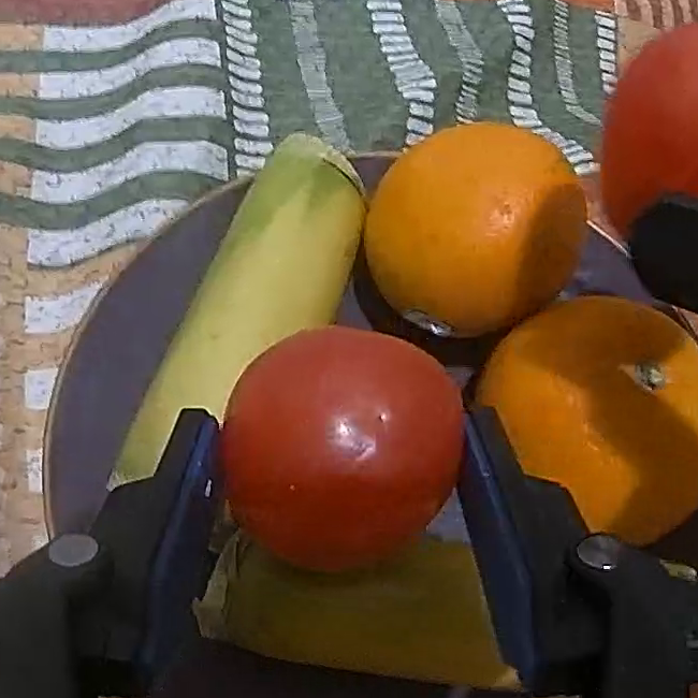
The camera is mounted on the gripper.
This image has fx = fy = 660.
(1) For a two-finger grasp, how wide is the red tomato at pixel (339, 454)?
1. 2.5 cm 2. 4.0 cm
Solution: 2
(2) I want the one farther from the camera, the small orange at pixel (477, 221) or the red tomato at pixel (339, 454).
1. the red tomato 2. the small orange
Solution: 2
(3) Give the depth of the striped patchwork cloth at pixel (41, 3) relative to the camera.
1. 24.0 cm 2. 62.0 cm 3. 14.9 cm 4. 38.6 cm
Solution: 1
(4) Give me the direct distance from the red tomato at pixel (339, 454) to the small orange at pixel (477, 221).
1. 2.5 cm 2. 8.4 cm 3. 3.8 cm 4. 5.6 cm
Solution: 2
